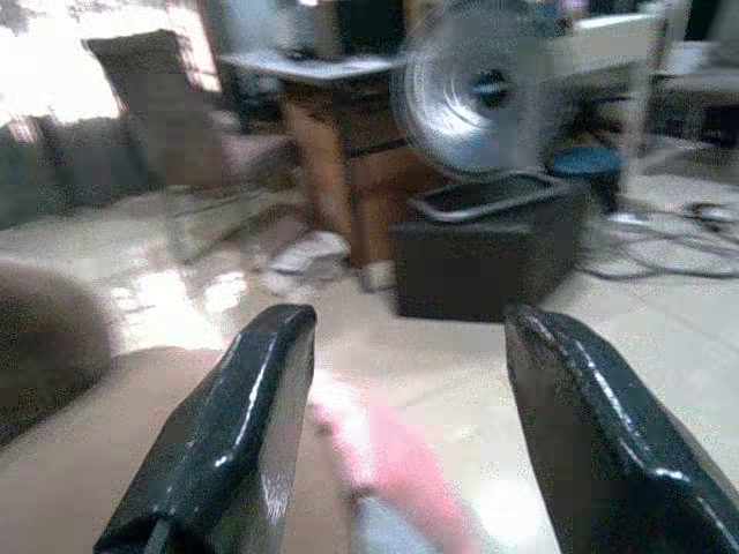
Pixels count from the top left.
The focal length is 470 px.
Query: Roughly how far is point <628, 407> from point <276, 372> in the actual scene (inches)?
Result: Roughly 2.0 in.
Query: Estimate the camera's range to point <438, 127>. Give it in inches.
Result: Roughly 43.3 in.
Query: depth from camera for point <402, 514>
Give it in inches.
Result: Roughly 22.5 in.
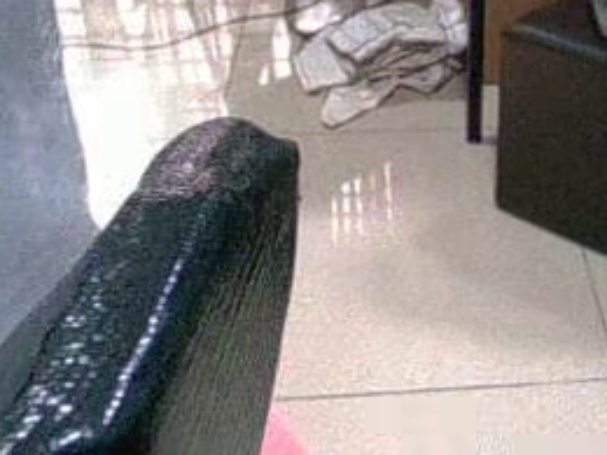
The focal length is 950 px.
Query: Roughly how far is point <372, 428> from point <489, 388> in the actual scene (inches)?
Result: Roughly 5.1 in.
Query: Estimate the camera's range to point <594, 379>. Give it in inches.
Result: Roughly 40.0 in.
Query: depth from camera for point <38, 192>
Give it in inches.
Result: Roughly 14.3 in.
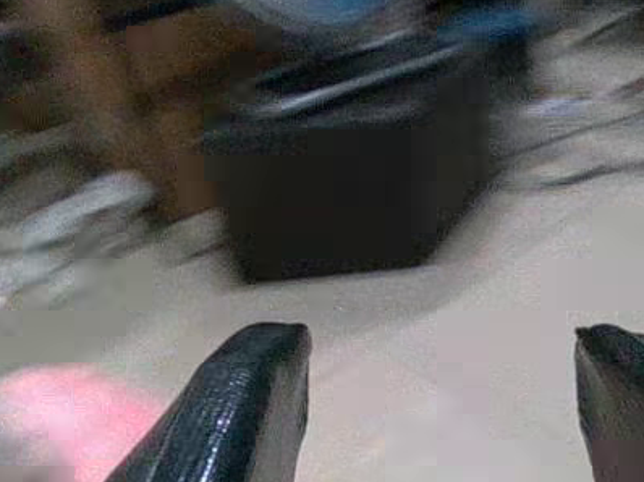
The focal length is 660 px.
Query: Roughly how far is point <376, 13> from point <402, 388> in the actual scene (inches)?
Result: Roughly 22.6 in.
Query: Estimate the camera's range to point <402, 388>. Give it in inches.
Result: Roughly 34.7 in.
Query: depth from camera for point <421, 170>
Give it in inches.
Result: Roughly 39.5 in.
